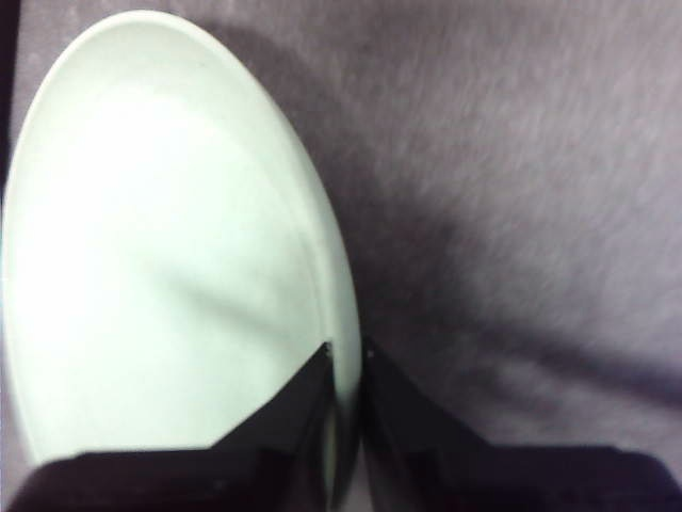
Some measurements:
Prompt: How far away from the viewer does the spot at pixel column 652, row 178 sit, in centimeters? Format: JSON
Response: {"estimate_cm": 11.8}

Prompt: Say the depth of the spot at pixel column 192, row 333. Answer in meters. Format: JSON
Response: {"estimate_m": 0.194}

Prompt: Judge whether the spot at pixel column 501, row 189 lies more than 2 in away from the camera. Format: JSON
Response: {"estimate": true}

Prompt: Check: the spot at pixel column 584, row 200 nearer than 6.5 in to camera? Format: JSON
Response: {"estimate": true}

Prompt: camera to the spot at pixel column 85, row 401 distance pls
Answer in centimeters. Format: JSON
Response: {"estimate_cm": 22.2}

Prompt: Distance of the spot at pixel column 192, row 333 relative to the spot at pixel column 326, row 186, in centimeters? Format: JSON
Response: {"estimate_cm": 8.5}

